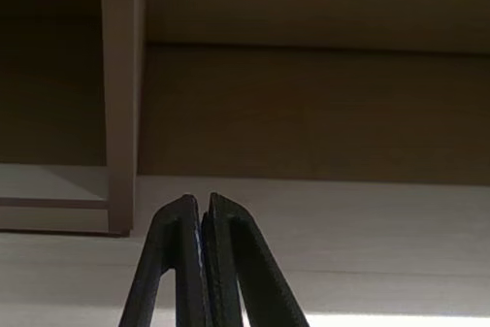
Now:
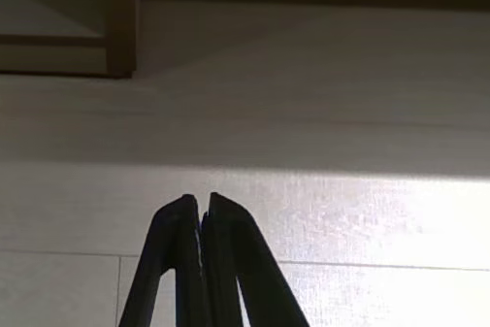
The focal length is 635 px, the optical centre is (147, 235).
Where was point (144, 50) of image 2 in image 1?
[139, 214]
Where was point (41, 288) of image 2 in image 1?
out of view
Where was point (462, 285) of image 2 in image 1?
out of view
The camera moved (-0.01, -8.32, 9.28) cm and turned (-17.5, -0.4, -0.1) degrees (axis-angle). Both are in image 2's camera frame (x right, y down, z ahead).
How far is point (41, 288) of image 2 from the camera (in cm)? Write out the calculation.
Match in image 1: out of view, so can't triangulate
Depth ≈ 71.6 cm
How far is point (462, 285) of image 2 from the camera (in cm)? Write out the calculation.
Match in image 1: out of view, so can't triangulate
Depth ≈ 72.0 cm
